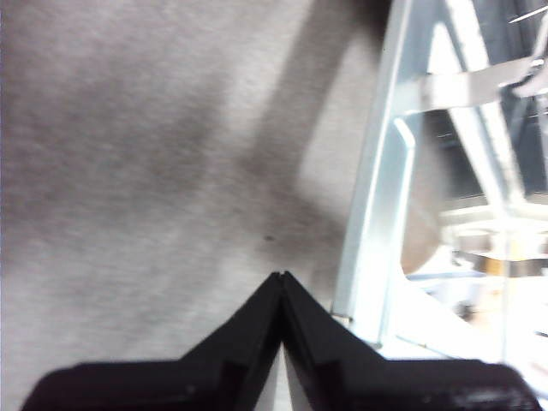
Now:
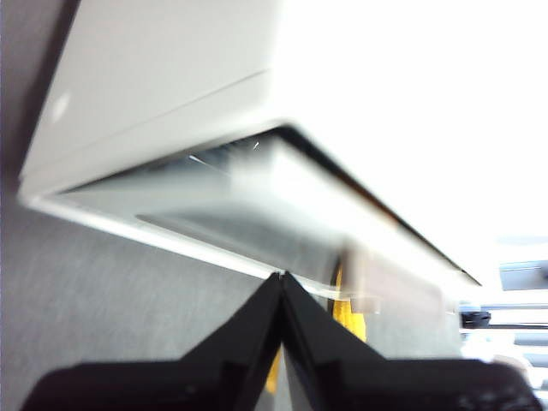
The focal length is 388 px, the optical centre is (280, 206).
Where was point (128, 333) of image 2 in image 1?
[354, 180]
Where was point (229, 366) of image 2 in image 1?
on the gripper
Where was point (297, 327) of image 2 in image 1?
on the gripper
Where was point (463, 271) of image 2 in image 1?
out of view
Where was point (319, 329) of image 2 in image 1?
on the gripper
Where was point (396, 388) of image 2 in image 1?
on the gripper
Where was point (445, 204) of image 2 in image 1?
out of view
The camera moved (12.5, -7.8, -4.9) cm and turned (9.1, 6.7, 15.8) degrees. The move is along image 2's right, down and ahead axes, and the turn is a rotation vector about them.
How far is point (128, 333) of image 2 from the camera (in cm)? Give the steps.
Match in image 1: (354, 180)
Lens distortion: small
With the camera's turn undone = (354, 180) rotated by (-9.1, -6.7, -15.8) degrees = (307, 228)
Parallax in x = 307 - 128 = 179 px
Pixels from centre = 307 - 280 = 27 px
Depth = (focal length · move right - pixels from centre · move ahead) / parallax = (388 · 12.5 - 27 · (-4.9)) / 179 = (4850 - (-132.3)) / 179 = 4982.3 / 179 = 27.8 cm
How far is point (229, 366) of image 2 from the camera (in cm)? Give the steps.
Match in image 1: it moves with the camera, so can't triangulate
Depth by eye ≈ 6.2 cm
